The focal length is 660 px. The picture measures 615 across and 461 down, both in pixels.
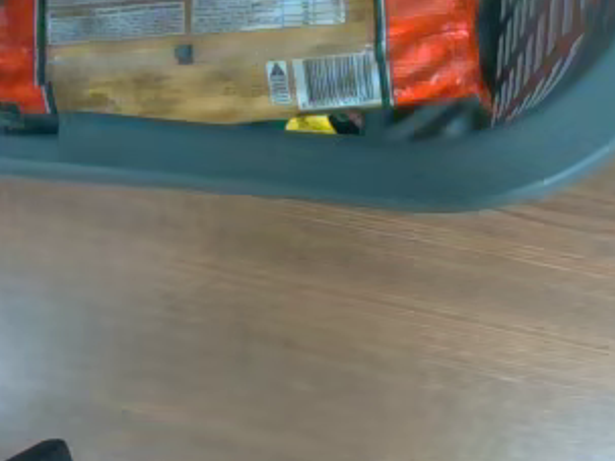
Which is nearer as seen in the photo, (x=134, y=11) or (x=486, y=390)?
(x=134, y=11)

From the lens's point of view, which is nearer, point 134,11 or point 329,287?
point 134,11

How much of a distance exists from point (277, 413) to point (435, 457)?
10.6 centimetres

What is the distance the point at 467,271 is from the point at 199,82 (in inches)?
7.83

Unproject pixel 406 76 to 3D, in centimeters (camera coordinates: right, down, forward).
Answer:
(5.3, -8.1, 34.2)

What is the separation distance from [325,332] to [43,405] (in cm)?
19.7

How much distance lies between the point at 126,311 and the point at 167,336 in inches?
1.28

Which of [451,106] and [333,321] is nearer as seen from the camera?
[451,106]

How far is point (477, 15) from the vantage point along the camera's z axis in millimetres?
340

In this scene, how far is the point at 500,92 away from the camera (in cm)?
34.8

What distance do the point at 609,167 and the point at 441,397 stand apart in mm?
184

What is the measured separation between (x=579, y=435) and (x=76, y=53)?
1.203 feet

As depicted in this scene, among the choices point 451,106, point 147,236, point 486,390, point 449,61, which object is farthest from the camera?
point 147,236

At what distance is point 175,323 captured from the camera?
456 millimetres

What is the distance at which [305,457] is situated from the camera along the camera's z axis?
430 mm

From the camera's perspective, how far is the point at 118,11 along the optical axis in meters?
0.360

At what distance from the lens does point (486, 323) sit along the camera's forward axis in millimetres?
412

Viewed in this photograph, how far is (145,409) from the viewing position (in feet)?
1.493

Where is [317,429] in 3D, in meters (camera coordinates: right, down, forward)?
(0.008, 0.129, 0.430)

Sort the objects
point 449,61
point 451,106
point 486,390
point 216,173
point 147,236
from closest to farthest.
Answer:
1. point 216,173
2. point 449,61
3. point 451,106
4. point 486,390
5. point 147,236

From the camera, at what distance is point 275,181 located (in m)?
0.159

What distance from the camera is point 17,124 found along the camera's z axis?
0.573 ft

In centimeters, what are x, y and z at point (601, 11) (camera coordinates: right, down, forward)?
(7.8, -5.8, 16.4)
